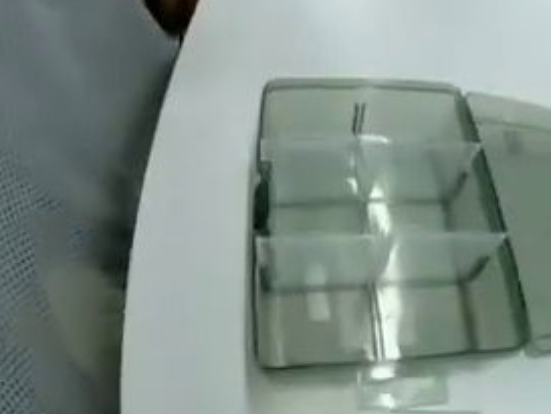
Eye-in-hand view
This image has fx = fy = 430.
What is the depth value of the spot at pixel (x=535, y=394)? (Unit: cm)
approximately 17.7 cm
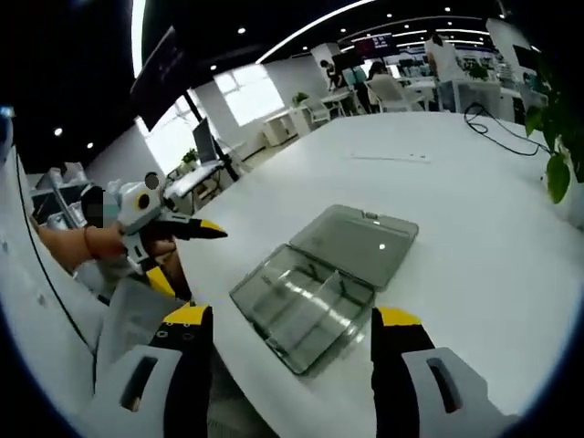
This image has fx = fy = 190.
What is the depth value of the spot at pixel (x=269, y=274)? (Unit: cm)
approximately 28.6 cm
